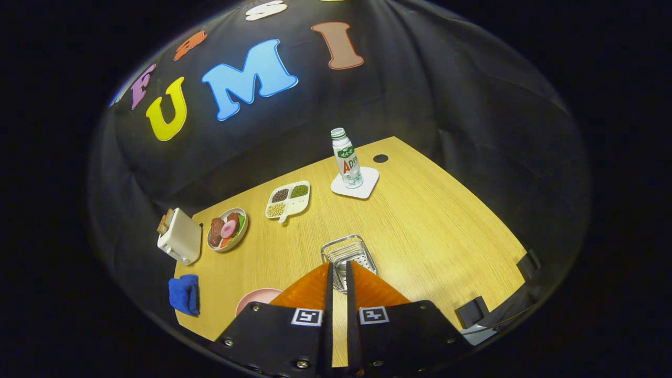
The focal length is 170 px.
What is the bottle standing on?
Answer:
A white coaster
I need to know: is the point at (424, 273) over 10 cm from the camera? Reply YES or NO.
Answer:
YES
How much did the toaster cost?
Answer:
Can't tell from the photo
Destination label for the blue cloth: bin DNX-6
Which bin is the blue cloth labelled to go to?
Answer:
The blue cloth is labelled to go to bin DNX-6.
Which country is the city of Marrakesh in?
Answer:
Morocco
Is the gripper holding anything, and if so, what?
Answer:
The gripper doesn't appear to be holding anything, though a metal grater lies just beyond its fingertips.
